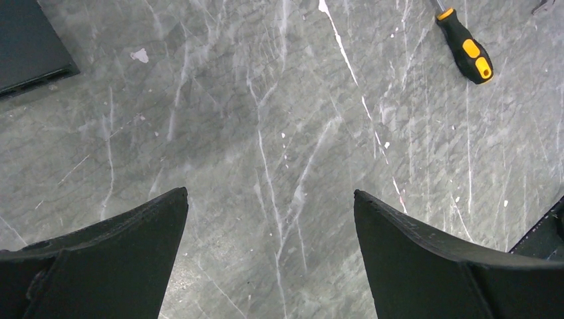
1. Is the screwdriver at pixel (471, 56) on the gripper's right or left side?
right
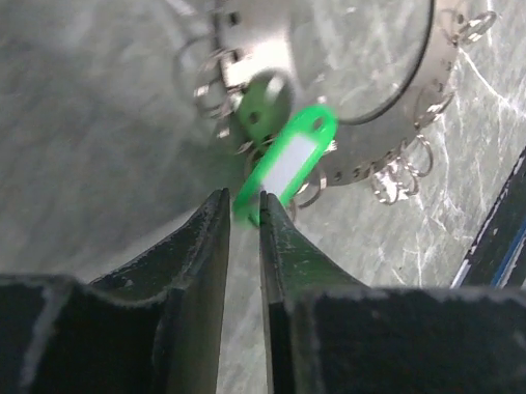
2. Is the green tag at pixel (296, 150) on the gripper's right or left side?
right
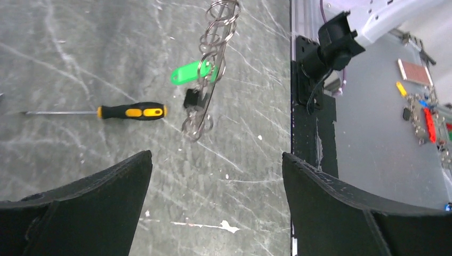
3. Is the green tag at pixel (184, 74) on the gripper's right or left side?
left
